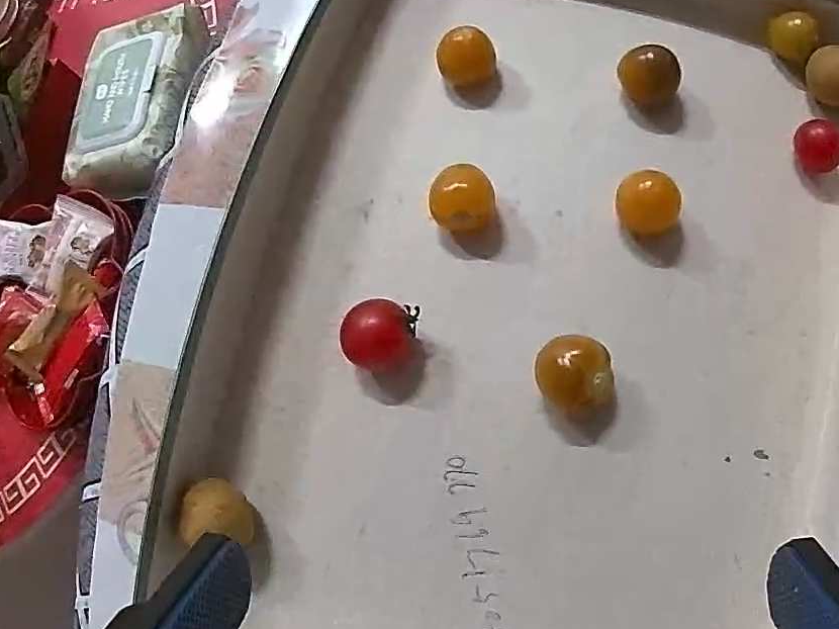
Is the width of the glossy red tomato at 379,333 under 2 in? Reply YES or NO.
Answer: YES
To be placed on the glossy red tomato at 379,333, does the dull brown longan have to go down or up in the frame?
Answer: Down
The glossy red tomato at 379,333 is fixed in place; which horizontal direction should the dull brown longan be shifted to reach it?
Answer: Left
